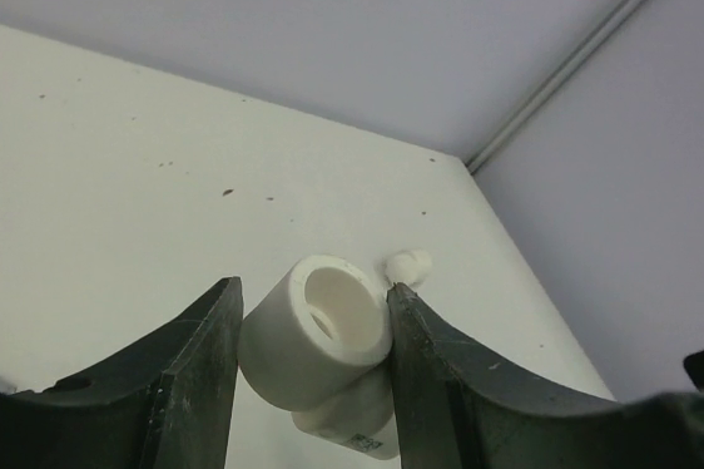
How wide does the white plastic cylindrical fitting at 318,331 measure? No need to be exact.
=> The width of the white plastic cylindrical fitting at 318,331 is 3 cm.
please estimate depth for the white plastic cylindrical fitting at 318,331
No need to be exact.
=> The distance from the camera to the white plastic cylindrical fitting at 318,331 comes out to 12 cm.
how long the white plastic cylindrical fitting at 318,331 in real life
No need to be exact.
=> From one end to the other, the white plastic cylindrical fitting at 318,331 is roughly 4 cm.
